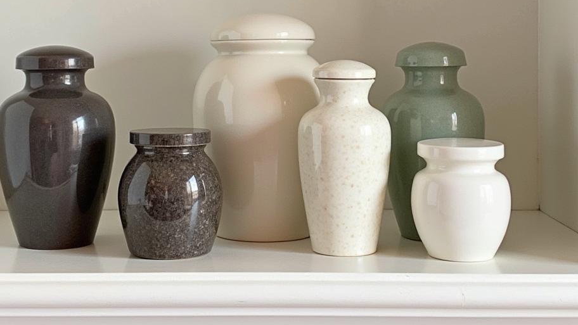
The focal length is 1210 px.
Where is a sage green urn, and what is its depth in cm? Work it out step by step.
Location: (426, 116)
Edges: (401, 232), (444, 44)
Size in pixels = √((444 - 401)² + (232 - 44)²) = 193 px
True size ≈ 23.5 cm
Depth = focal length × true size / size in pixels = 1210 × 23.5 / 193 = 147.3 cm
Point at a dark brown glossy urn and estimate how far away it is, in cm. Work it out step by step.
Location: (55, 149)
Edges: (55, 47), (55, 247)
Size in pixels = 247 - 47 = 200 px
True size ≈ 23.4 cm
Depth = focal length × true size / size in pixels = 1210 × 23.4 / 200 = 141.6 cm
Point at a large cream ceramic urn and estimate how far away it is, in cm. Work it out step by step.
Location: (257, 123)
Edges: (257, 14), (259, 240)
Size in pixels = √((259 - 257)² + (240 - 14)²) = 226 px
True size ≈ 27.1 cm
Depth = focal length × true size / size in pixels = 1210 × 27.1 / 226 = 145.1 cm
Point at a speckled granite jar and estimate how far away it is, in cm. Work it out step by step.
Location: (170, 194)
Edges: (168, 258), (172, 128)
Size in pixels = √((172 - 168)² + (258 - 128)²) = 130 px
True size ≈ 14.6 cm
Depth = focal length × true size / size in pixels = 1210 × 14.6 / 130 = 135.9 cm
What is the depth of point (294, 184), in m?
1.45
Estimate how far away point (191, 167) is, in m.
1.35
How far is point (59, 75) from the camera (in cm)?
143.8
